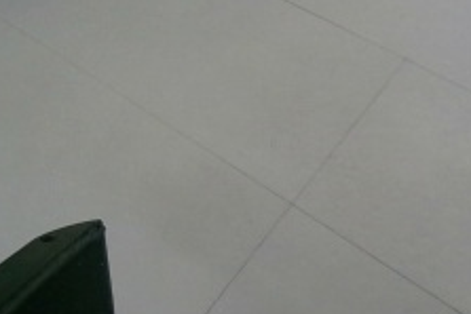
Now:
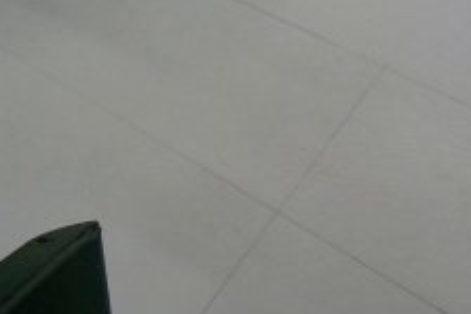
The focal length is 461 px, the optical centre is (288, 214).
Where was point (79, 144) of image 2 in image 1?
[93, 129]
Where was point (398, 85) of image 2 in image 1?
[418, 78]
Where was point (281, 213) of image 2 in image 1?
[295, 206]
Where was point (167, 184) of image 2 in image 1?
[181, 172]
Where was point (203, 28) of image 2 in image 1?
[221, 14]
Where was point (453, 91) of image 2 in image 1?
out of view
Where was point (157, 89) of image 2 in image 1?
[172, 75]
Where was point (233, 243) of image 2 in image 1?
[245, 234]
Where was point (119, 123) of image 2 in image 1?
[133, 109]
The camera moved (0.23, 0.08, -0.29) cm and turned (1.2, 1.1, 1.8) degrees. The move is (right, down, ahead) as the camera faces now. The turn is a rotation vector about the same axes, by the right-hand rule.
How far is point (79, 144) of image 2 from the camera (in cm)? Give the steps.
Same point in image 1: (93, 129)
Lens distortion: small
With the camera's turn undone = (93, 129) rotated by (-1.2, -1.1, -1.8) degrees = (81, 145)
Parallax in x = 81 - 79 = 2 px, too small to triangulate
Depth ≈ 21.9 cm
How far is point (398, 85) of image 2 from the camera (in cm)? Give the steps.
Same point in image 1: (418, 78)
Lens distortion: small
With the camera's turn undone = (418, 78) rotated by (-1.2, -1.1, -1.8) degrees = (404, 85)
Parallax in x = 404 - 398 = 6 px, too small to triangulate
Depth ≈ 22.1 cm
